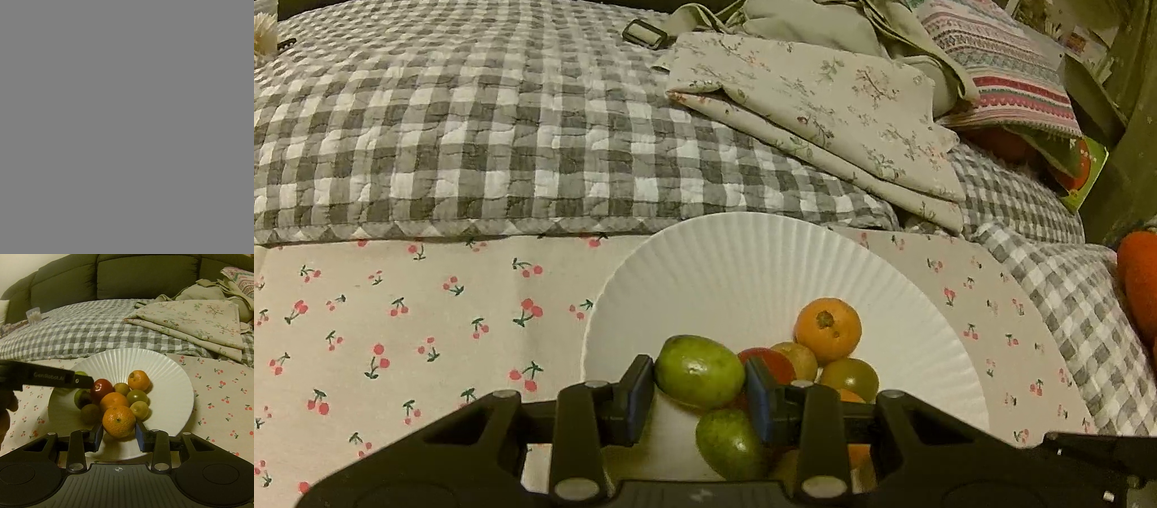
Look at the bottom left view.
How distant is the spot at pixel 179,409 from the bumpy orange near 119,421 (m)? About 0.081 m, straight-line.
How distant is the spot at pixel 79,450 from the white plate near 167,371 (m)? About 0.197 m, straight-line.
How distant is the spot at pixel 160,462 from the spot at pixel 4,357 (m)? About 0.646 m, straight-line.
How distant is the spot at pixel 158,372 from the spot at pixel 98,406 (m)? About 0.114 m, straight-line.
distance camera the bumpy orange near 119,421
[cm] It's 14.5 cm away.
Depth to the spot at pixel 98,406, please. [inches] Maybe 7.8 in.
